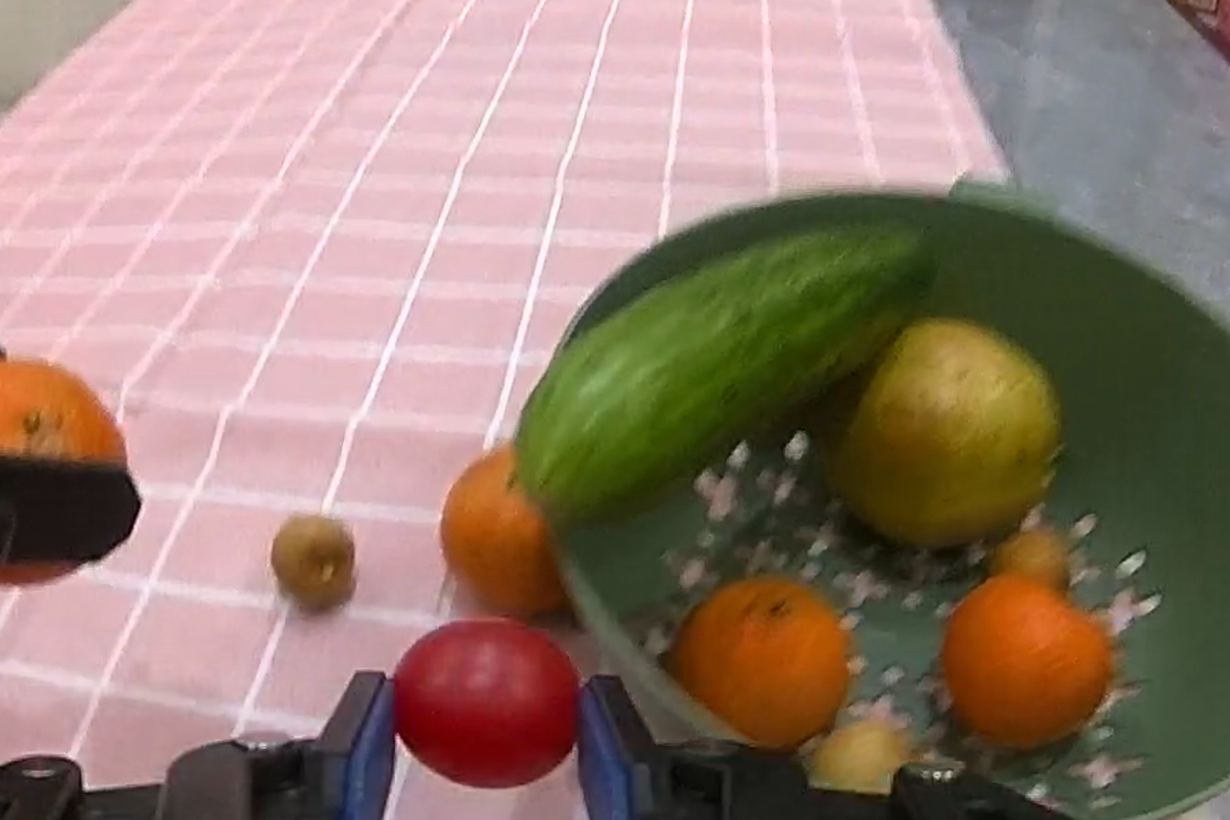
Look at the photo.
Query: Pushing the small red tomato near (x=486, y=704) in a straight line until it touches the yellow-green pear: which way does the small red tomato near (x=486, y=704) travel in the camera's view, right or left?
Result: Right.
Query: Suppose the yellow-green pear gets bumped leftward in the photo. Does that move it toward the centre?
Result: Yes.
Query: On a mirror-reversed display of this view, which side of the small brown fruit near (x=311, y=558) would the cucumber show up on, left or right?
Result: Left.
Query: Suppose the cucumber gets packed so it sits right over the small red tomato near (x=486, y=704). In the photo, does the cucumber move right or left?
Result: Left.
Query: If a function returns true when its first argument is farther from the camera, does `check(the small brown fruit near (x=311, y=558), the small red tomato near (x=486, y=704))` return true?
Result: Yes.
